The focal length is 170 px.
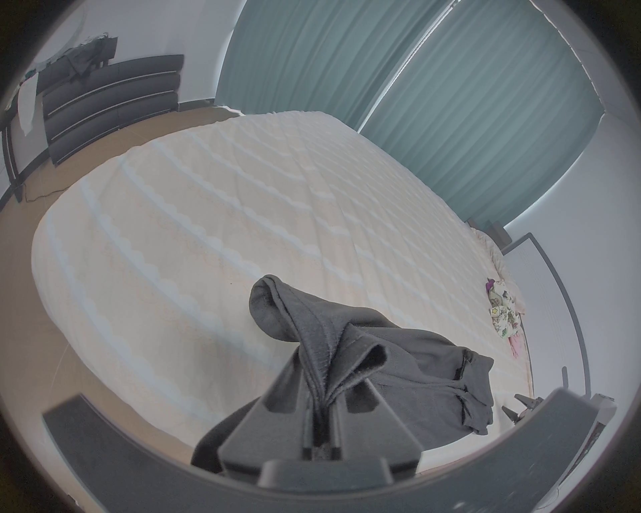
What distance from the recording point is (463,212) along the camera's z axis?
142.7 cm

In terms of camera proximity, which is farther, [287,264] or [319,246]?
[319,246]

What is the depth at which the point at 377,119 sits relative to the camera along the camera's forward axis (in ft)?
3.790

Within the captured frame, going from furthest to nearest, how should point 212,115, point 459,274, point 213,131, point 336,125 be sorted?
point 212,115 → point 336,125 → point 459,274 → point 213,131

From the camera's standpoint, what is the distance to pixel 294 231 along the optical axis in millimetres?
255

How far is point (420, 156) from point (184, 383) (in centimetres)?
180.2

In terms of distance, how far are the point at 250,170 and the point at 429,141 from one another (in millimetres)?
1564

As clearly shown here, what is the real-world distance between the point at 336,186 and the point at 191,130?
360mm

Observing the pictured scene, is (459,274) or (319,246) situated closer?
(319,246)

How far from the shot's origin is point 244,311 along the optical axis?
0.541 feet

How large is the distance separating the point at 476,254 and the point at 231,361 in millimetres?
1235

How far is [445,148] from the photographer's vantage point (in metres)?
1.111

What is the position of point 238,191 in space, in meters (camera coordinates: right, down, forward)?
(-0.128, -0.103, 0.247)

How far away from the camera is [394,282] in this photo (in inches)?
12.08

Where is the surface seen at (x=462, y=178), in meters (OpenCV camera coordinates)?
(1.296, -0.719, 1.215)

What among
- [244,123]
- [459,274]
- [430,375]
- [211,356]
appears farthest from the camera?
[459,274]

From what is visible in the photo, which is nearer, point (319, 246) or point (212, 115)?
point (319, 246)

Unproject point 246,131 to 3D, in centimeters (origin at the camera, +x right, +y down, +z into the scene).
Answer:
(-19.0, -32.3, 36.4)

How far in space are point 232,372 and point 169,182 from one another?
0.862 feet

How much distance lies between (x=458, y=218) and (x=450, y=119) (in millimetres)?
825

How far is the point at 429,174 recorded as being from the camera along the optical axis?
132.3 centimetres

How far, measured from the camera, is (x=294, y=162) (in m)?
0.370

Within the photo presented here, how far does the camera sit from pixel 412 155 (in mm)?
1266
